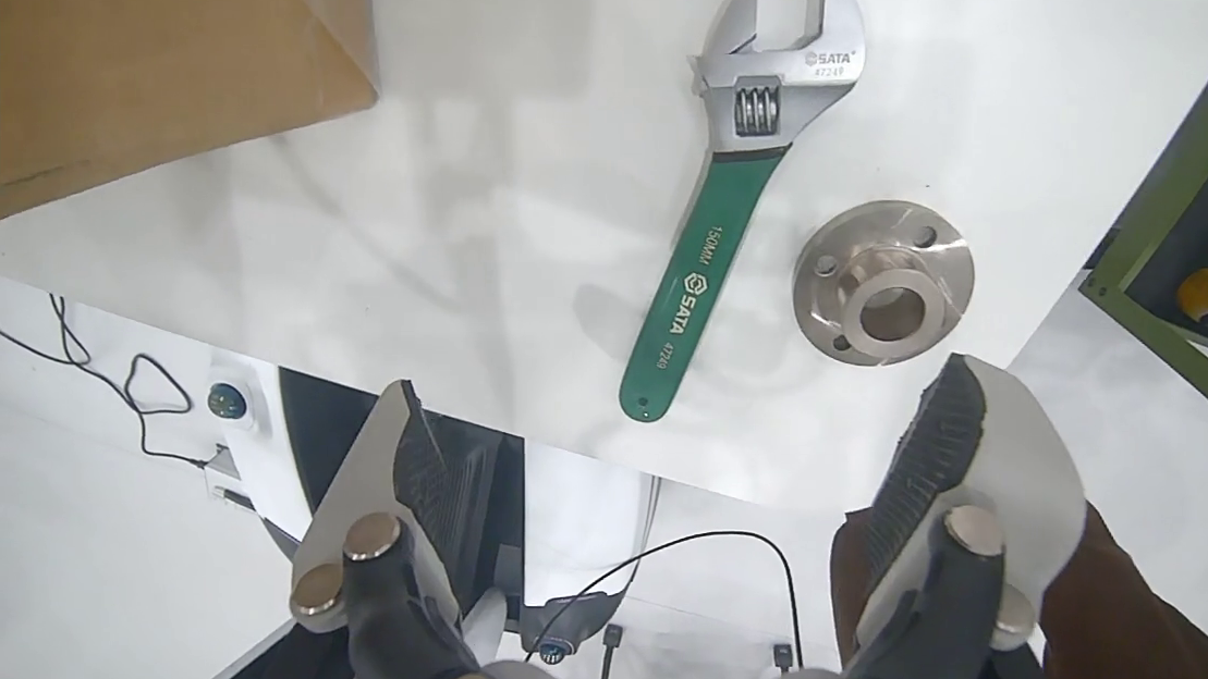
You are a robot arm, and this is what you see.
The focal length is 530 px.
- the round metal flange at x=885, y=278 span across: 57mm
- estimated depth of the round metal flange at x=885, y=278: 150mm
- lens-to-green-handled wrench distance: 139mm
